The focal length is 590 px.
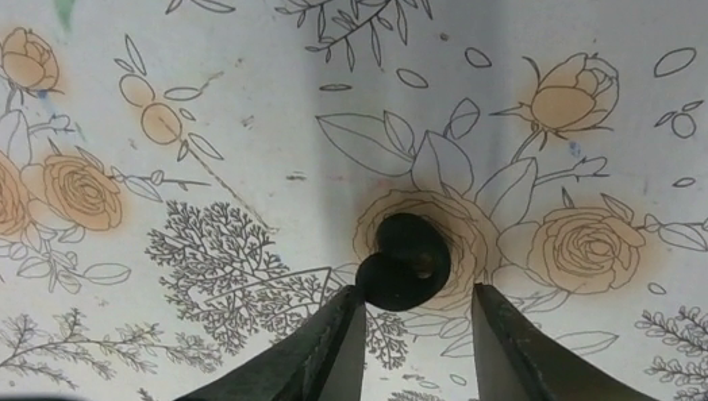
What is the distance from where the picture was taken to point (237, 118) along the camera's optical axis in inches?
6.03

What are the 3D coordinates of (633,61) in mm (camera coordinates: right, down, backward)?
(57, -28, -114)

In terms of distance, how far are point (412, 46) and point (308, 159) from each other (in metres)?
0.041

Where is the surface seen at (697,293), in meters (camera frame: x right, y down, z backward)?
(0.084, 0.023, -0.133)

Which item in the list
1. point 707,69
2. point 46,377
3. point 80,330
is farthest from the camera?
point 46,377

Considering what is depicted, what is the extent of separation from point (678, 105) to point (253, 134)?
0.329ft

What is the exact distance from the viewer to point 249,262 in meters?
0.177

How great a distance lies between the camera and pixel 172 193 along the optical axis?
0.173m

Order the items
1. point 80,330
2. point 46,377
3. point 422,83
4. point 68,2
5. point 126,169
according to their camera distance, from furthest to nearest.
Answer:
point 46,377
point 80,330
point 126,169
point 68,2
point 422,83

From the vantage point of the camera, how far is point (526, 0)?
115mm

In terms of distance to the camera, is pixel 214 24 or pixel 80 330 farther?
pixel 80 330

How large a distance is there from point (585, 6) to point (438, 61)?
3.2 centimetres

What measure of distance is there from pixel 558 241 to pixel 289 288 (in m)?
0.081

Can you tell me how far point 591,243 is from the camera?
13.6 centimetres

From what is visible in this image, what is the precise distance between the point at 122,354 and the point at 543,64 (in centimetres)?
18.2

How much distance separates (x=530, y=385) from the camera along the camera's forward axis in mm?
80

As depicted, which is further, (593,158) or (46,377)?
(46,377)

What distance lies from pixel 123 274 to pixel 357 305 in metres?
0.102

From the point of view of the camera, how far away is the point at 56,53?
16.2cm

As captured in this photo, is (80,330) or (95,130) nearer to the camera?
(95,130)

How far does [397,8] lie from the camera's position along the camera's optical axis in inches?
4.93

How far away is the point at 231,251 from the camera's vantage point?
17.7cm

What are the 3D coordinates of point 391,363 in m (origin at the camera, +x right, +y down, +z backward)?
(0.012, 0.051, -0.179)
